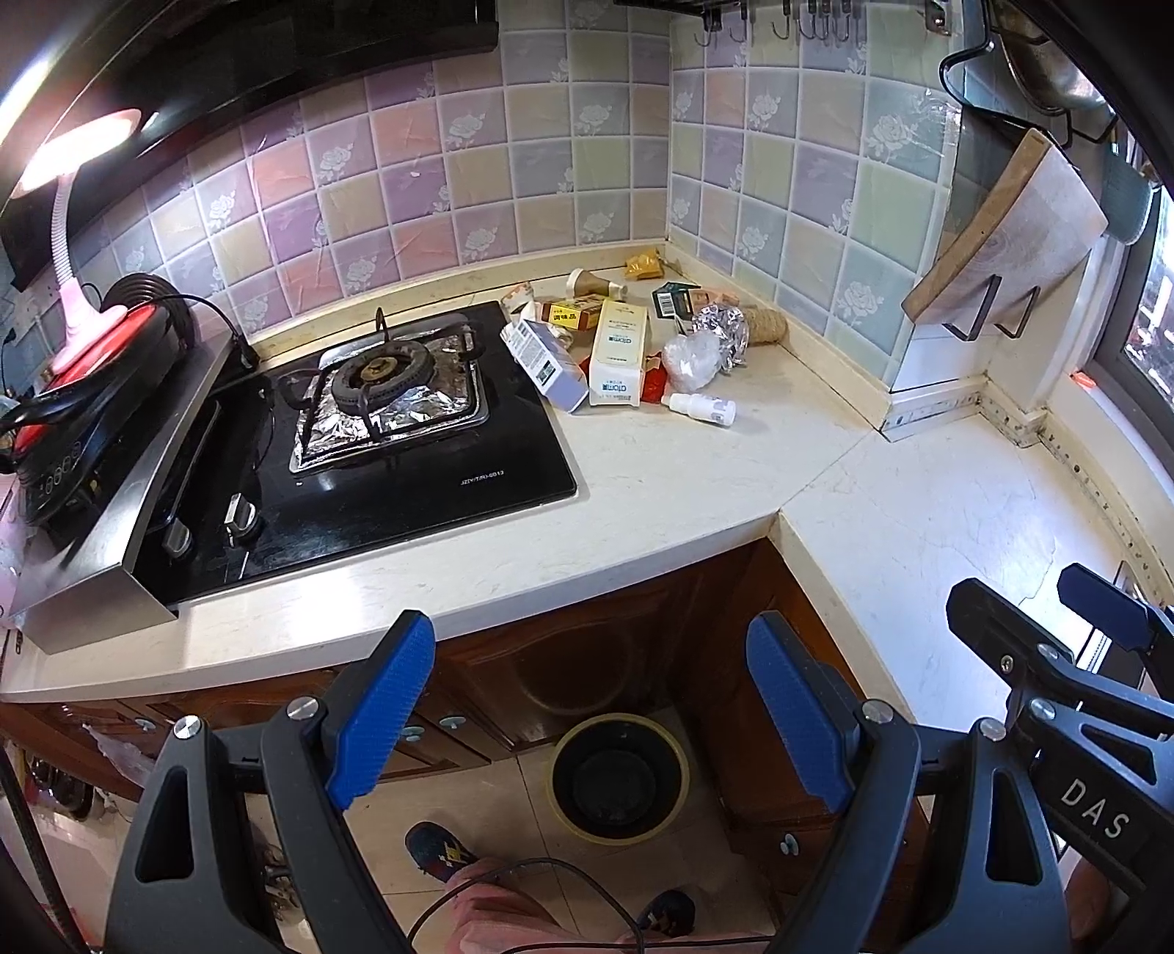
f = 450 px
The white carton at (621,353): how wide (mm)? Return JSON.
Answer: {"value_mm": 52}
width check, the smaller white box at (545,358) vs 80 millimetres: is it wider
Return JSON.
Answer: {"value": false}
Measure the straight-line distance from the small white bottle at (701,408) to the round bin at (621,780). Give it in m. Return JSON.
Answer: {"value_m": 0.754}
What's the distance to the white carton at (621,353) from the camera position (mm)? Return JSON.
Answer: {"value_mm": 422}
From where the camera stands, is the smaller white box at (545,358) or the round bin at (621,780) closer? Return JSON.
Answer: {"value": "smaller white box"}
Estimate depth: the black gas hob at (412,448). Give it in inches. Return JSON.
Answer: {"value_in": 15.6}
